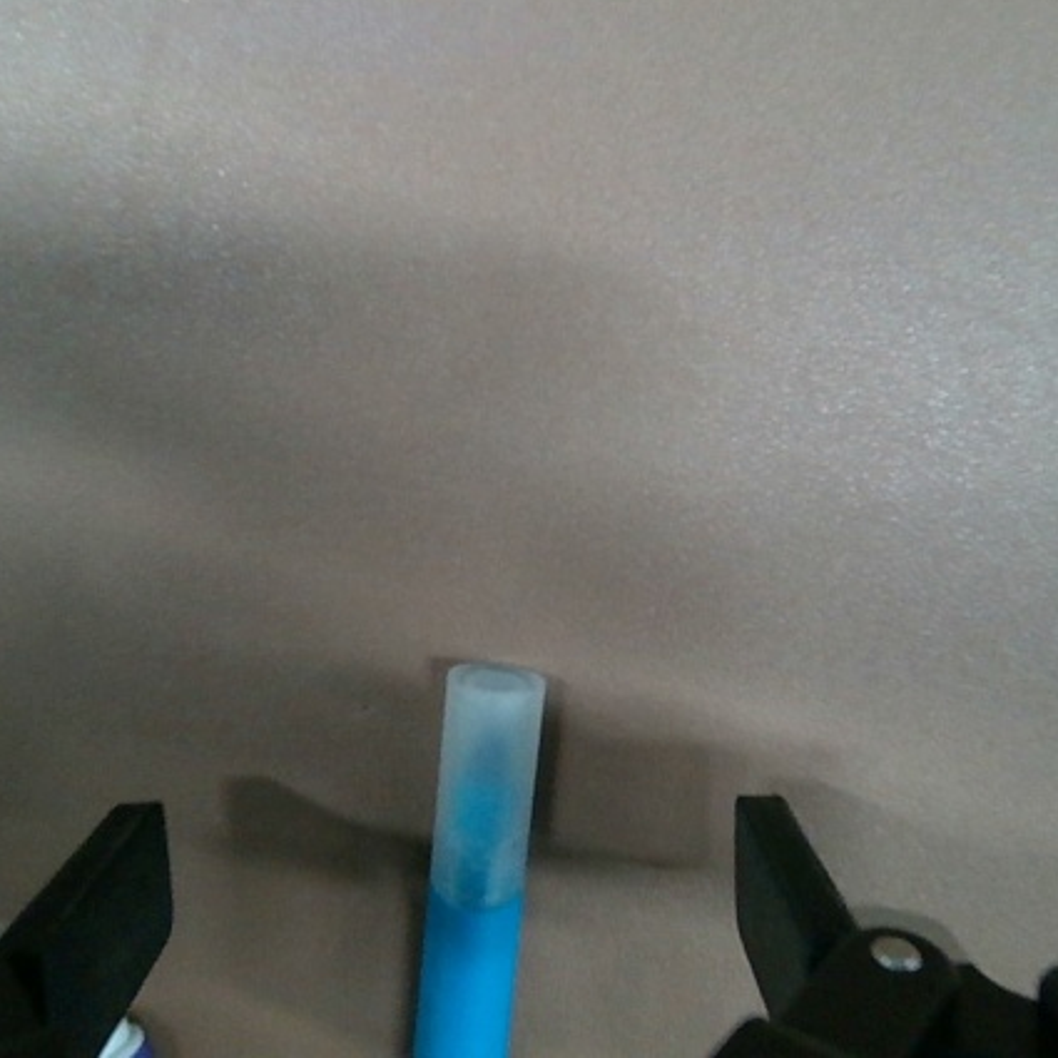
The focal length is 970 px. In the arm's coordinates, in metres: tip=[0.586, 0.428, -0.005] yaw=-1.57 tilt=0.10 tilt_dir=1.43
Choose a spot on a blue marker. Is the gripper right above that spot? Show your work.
Blue marker: at (491, 703)
Spot straight below the gripper: (452, 814)
Offset right in the image ≈ 0.008 m
Offset up in the image ≈ 0.024 m
Image right, in the arm's axes = (cos(yaw), sin(yaw)) = (cos(-1.57), sin(-1.57)) = (0.001, -1.000)
Image up, in the arm's axes = (-sin(yaw), cos(yaw)) = (1.000, 0.001)
Move = offset right × image right + offset up × image up = 0.008 × (0.001, -1.000) + 0.024 × (1.000, 0.001) = (0.024, -0.008) m
New position = tip + move = (0.586, 0.428) + (0.024, -0.008) = (0.610, 0.420) m
Length of the move = √(0.024² + (-0.008)²) = 0.025 m
Lined up (within 0.02 m)? 0.025 ≥ 0.02, so no
